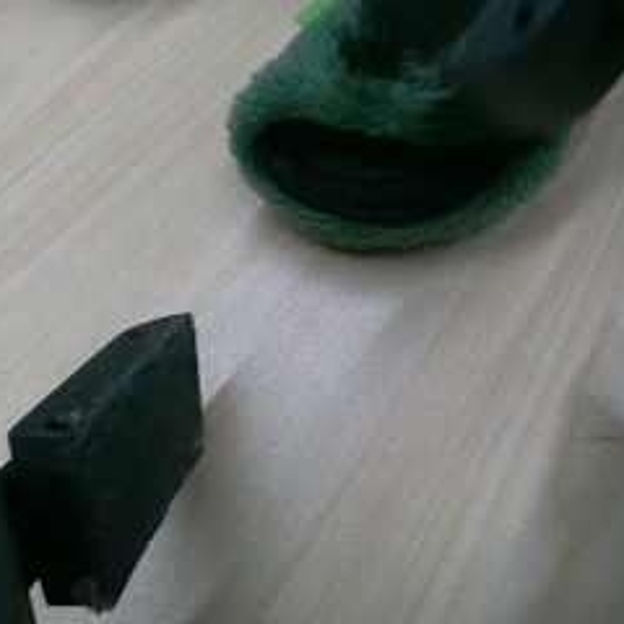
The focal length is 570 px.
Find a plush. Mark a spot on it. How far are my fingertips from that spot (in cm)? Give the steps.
Where the fingertips would meet: at (420, 349), depth ≈ 11.4 cm
Plush: at (365, 149), depth ≈ 11.6 cm
Forward = object depth - fingertip depth = 11.6 - 11.4 = 0.2 cm
Right of the fingertips ≈ -1.1 cm
Down from the fingertips ≈ -4.1 cm
Straight-line distance = √(forward² + right² + down²) = √(0.2² + (-1.1)² + (-4.1)²) = 4.2 cm
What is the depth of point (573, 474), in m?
0.10
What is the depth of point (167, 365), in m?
0.08
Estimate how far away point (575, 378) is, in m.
0.11
